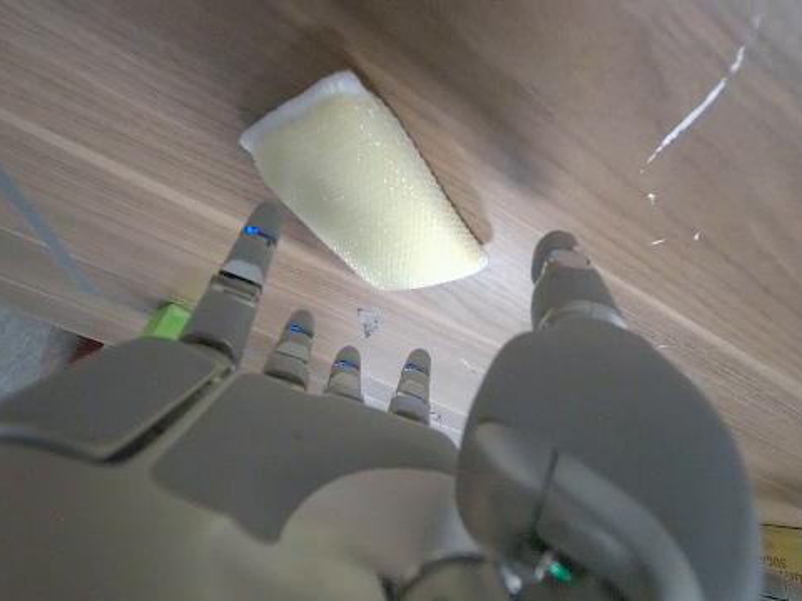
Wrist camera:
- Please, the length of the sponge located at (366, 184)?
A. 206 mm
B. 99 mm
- B
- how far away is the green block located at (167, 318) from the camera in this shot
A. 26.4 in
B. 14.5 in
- B
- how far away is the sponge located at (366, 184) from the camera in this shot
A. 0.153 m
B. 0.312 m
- A
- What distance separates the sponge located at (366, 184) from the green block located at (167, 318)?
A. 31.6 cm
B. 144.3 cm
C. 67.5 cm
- A
